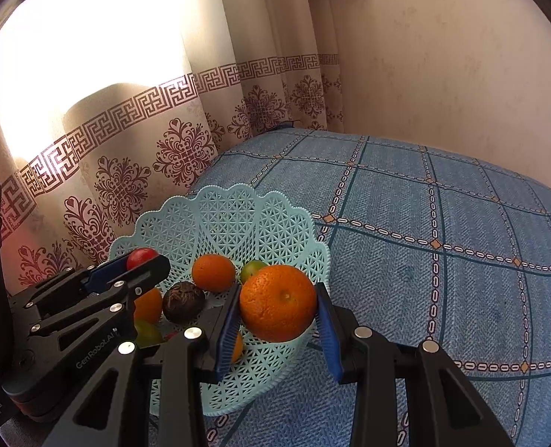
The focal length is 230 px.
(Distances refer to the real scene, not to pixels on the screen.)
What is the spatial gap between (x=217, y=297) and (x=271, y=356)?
83mm

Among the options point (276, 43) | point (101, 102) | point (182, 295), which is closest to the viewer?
point (182, 295)

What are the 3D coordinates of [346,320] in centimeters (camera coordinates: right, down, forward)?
(2.8, 3.8, 8.2)

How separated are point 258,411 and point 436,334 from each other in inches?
5.98

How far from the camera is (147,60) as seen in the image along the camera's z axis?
0.869ft

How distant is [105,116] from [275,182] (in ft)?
1.020

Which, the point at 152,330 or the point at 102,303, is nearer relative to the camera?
the point at 102,303

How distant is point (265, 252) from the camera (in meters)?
0.218

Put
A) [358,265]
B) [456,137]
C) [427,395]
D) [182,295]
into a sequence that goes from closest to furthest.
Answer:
1. [427,395]
2. [182,295]
3. [358,265]
4. [456,137]

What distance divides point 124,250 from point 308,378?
21.1cm

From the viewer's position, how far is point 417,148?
37.7cm

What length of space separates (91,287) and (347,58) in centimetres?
111.6

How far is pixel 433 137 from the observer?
2.642 ft

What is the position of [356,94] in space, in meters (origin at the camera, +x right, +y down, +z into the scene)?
(0.366, -0.595, 0.883)

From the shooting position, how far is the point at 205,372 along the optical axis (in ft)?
0.193

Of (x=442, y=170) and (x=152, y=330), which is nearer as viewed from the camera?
(x=152, y=330)

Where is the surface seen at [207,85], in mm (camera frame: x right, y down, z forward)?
(-139, -286, 396)

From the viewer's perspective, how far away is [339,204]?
0.879ft

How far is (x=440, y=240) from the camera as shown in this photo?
20.5cm

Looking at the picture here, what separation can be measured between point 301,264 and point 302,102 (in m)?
0.637

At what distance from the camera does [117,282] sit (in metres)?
0.111

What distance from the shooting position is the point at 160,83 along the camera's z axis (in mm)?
290

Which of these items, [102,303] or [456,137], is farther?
[456,137]
